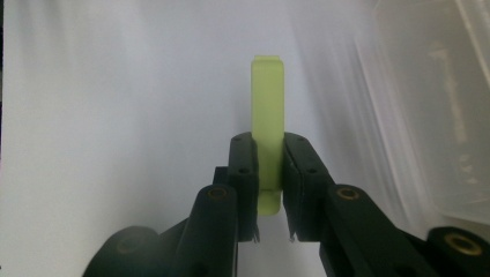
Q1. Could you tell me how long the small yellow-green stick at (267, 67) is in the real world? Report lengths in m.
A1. 0.057m

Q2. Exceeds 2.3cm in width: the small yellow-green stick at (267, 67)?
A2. no

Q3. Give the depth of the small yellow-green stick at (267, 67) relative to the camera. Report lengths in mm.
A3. 85mm

